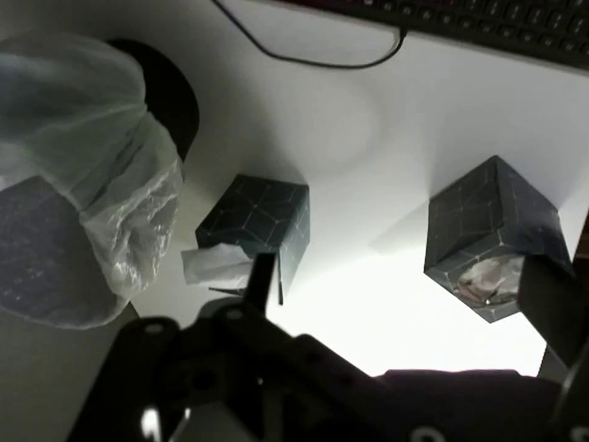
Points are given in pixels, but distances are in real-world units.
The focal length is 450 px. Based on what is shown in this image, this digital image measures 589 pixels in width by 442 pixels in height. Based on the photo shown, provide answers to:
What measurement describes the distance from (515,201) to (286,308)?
48.1cm

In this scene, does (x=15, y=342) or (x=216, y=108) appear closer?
(x=216, y=108)

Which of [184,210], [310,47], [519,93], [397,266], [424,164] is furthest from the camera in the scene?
[184,210]

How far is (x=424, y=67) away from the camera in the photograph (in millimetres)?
478

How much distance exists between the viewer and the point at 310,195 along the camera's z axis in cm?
64.3

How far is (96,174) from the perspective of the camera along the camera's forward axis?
0.363m

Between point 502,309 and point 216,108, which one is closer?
point 502,309

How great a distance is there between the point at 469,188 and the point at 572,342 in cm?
41.6

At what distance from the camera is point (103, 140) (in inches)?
14.72

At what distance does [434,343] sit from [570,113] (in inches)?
18.11

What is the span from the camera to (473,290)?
49.9cm

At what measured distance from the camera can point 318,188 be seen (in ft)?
2.068

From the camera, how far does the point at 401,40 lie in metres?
0.465

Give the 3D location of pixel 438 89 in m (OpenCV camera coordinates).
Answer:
(0.158, -0.144, 0.488)

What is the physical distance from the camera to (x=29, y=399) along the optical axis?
2.630 feet

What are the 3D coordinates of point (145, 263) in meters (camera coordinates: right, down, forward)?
(-0.136, 0.039, 0.419)

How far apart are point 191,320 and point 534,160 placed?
2.365 ft

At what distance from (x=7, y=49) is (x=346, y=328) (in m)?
0.657

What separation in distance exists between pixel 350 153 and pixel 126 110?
0.281m

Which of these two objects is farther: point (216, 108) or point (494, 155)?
point (216, 108)

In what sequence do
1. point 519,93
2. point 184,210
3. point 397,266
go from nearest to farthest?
point 519,93
point 397,266
point 184,210

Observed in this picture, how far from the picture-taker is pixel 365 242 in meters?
0.673

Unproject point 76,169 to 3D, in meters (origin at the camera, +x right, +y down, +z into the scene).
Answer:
(-0.166, -0.039, 0.350)
